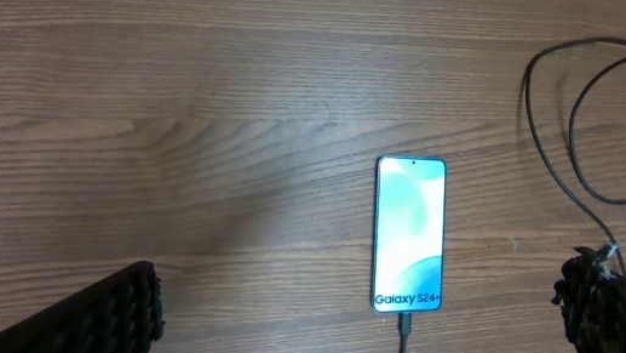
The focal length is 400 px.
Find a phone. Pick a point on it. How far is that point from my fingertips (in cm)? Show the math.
Where the fingertips would meet: pixel (347, 283), depth ~ 9.5 cm
Phone: pixel (411, 177), depth ~ 40.7 cm
Ahead = object depth - fingertip depth = 40.7 - 9.5 = 31.2 cm
Right of the fingertips ~ 6.3 cm
Down from the fingertips ~ 0.1 cm
Distance = sqrt(ahead**2 + right**2 + down**2) = sqrt(31.2**2 + 6.3**2 + 0.1**2) = 31.8 cm
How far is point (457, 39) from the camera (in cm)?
43.7
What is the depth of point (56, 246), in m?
0.335
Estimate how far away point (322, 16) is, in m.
0.401
